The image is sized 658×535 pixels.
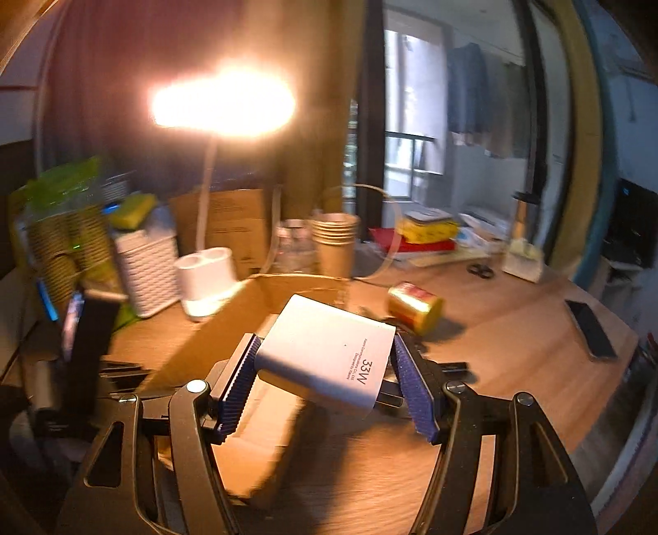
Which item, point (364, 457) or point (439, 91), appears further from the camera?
point (439, 91)

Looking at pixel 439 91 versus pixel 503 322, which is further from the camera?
pixel 439 91

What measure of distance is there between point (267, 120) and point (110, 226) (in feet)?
0.916

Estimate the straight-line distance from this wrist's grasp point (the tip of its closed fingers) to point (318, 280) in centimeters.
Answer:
18.9

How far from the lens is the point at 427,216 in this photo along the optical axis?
20.01 inches

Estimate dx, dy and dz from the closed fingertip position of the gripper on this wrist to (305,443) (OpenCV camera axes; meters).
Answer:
(-0.019, 0.119, 0.059)

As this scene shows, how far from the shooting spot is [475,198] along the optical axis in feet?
7.164

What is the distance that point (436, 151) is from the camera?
6.689ft

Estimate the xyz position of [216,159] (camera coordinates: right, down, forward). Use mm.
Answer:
(-211, -214, 427)

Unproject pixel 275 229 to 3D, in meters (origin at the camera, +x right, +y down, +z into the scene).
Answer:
(-0.083, -0.068, 0.417)

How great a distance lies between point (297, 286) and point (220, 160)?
11.99 inches

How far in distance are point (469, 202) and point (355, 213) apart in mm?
2087

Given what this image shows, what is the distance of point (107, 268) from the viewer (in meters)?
0.271

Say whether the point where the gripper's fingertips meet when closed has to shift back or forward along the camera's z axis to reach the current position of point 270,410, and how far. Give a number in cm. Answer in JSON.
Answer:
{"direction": "forward", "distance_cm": 9.0}

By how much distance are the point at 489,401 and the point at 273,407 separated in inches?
8.34

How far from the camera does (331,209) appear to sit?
0.558 metres

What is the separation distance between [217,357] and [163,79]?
51.4 centimetres

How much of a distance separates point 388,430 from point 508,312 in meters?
0.295

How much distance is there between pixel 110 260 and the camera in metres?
0.274

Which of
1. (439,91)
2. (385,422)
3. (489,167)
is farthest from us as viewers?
(489,167)

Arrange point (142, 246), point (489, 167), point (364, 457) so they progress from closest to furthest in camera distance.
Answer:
point (364, 457), point (142, 246), point (489, 167)

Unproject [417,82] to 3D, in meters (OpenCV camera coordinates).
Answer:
(0.931, -1.896, 1.933)

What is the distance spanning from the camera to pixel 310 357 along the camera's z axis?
0.105 m

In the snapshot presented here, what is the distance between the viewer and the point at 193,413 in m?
0.059

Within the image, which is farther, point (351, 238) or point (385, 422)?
point (351, 238)

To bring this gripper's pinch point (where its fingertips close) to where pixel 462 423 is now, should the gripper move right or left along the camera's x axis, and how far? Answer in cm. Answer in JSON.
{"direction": "right", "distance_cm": 3.8}

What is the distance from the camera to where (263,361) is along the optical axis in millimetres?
103
